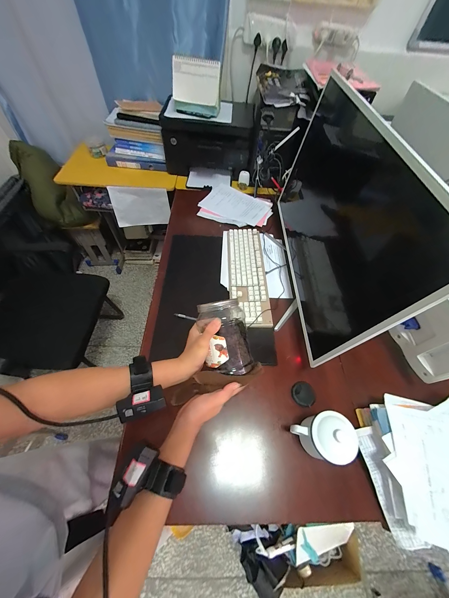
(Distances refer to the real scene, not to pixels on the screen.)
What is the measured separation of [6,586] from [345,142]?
161.6 cm

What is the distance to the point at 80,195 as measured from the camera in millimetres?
1098

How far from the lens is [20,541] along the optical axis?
25.7 centimetres

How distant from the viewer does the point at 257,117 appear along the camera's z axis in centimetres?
89.3

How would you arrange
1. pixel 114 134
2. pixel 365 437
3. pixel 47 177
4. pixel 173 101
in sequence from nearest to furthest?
pixel 365 437 < pixel 173 101 < pixel 114 134 < pixel 47 177

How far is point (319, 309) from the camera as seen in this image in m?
0.756

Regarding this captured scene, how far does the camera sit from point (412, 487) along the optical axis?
0.428m

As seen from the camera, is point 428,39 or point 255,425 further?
point 428,39

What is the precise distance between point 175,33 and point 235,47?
0.871 feet

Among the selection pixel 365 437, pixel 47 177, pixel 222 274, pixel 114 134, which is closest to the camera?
pixel 365 437

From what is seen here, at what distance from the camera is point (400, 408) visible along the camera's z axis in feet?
1.692

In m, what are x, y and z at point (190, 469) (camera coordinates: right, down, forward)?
(-0.082, 0.414, 0.526)

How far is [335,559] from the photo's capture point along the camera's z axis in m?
0.889

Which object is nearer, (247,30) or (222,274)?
(222,274)

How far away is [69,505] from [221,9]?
5.561 feet

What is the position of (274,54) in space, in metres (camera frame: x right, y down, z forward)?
(0.223, -1.092, 0.964)

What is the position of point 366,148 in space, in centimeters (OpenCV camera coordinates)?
(72.6, -77.2, 110.8)

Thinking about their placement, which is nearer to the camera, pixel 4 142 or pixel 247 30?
pixel 247 30

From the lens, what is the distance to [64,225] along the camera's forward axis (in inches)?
50.89

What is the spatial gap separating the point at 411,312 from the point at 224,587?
1343mm

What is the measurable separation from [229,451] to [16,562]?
39.6 cm

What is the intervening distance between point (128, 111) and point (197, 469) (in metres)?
1.381

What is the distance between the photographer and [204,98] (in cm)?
89.7
